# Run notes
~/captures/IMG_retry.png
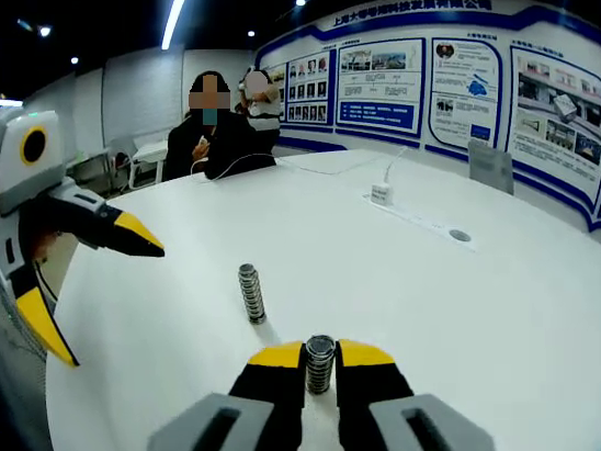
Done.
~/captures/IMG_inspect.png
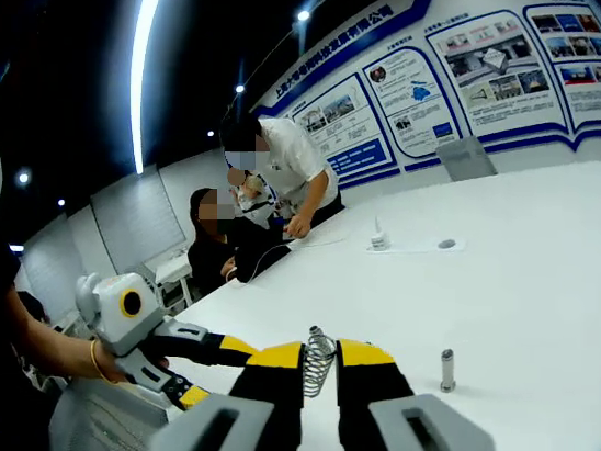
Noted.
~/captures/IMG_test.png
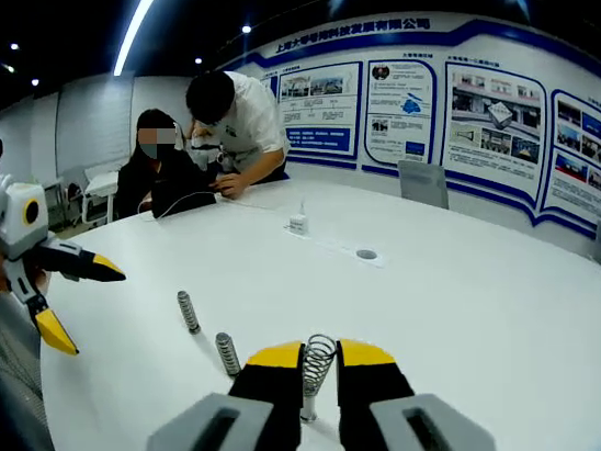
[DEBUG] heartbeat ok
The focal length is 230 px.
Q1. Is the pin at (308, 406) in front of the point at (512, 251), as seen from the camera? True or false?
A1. True

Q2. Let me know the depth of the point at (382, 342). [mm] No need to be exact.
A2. From where the picture was taken, the point at (382, 342) is about 231 mm away.

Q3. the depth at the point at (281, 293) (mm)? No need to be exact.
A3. The distance between the lens and the point at (281, 293) is 326 mm.

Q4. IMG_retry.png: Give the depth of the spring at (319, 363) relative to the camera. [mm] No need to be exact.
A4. The depth of the spring at (319, 363) is 106 mm.

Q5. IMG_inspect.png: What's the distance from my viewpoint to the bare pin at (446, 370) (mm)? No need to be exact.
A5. The range from the camera to the bare pin at (446, 370) is 145 mm.

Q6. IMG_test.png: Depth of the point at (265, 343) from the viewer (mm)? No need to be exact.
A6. From the lens, the point at (265, 343) is about 234 mm away.

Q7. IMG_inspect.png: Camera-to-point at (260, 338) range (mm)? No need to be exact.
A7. From where the picture was taken, the point at (260, 338) is about 394 mm away.

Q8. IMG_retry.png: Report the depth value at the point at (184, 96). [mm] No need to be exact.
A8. Measured from the camera, the point at (184, 96) is 3555 mm away.

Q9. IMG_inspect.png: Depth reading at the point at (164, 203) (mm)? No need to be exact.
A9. Seen from the camera, the point at (164, 203) lies at a depth of 4138 mm.

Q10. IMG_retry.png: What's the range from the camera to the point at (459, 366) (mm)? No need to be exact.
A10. Relative to the camera, the point at (459, 366) sits at a depth of 128 mm.

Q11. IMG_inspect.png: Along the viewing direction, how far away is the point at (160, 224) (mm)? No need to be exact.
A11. The z-distance from the camera to the point at (160, 224) is 4067 mm.

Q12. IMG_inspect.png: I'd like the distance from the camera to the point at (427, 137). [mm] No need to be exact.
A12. Seen from the camera, the point at (427, 137) lies at a depth of 1804 mm.

